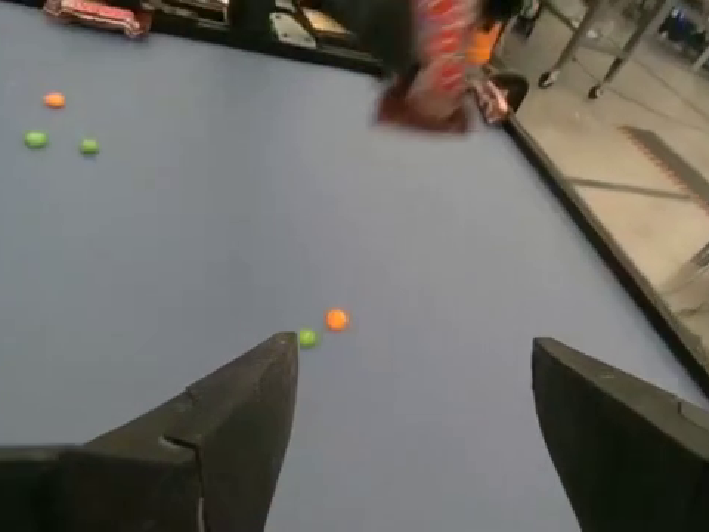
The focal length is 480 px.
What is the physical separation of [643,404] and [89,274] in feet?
1.095

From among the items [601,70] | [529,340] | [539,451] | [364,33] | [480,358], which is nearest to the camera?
[364,33]

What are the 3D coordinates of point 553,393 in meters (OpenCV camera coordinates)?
(0.039, 0.025, 0.092)

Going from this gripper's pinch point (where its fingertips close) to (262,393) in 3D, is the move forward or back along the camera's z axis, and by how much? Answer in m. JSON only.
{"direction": "back", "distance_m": 0.029}

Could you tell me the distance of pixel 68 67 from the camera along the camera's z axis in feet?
1.527

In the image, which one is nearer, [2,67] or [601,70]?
[2,67]

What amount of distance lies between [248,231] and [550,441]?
0.331 meters

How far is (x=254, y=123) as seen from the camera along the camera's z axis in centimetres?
50.1

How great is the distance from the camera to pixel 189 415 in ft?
0.218

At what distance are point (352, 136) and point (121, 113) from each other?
233 millimetres

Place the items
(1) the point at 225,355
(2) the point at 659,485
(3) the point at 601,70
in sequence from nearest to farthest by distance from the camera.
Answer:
(2) the point at 659,485, (1) the point at 225,355, (3) the point at 601,70

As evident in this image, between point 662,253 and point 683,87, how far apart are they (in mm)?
3533

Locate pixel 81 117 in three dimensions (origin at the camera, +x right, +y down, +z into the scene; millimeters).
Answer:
(-236, -129, 423)

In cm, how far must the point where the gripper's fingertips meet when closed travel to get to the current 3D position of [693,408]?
5.3

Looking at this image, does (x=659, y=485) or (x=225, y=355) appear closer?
(x=659, y=485)

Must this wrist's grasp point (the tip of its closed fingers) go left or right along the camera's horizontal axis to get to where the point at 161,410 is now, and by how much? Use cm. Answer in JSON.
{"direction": "left", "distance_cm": 4.2}

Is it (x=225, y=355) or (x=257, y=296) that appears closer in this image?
(x=225, y=355)

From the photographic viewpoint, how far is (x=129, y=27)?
1.712ft

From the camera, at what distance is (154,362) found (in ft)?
0.967

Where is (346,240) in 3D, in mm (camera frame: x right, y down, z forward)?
(-7, -23, 424)

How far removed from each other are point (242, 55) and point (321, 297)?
37.5 cm

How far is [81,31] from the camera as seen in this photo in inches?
20.22

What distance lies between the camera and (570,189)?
0.600 meters

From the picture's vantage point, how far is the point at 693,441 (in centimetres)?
6.0

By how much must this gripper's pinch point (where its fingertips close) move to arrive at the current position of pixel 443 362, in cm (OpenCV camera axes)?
(5.4, 5.5, 25.6)

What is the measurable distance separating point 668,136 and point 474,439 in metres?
4.317

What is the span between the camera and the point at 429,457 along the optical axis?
0.309 metres
